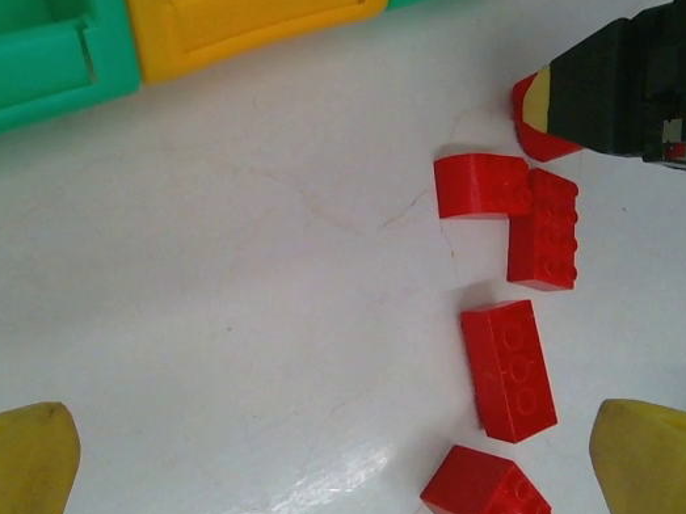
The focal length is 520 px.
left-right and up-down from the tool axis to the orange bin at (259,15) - left 2.8 centimetres, up 6.3 centimetres
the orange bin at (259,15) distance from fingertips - 16.1 centimetres
